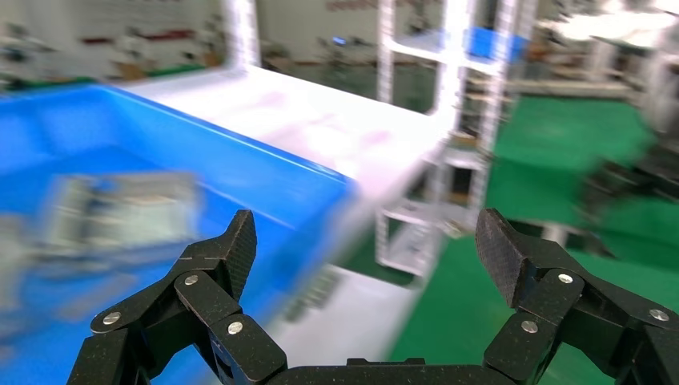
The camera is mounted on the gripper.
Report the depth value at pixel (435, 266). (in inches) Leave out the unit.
28.0
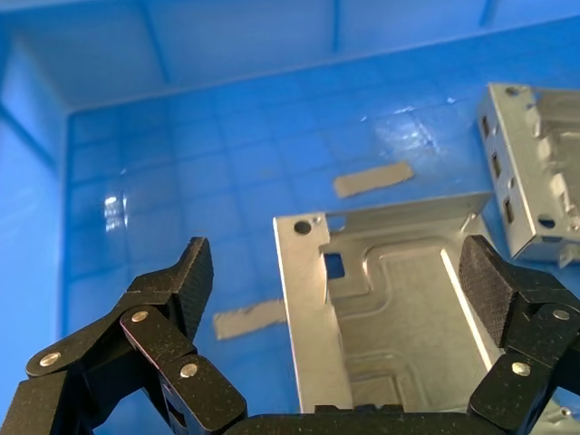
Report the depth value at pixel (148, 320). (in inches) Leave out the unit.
4.2
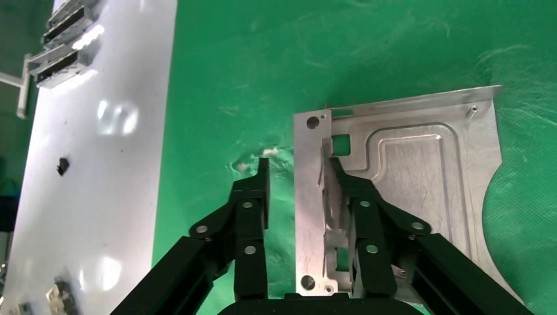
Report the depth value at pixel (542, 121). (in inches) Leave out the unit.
6.6
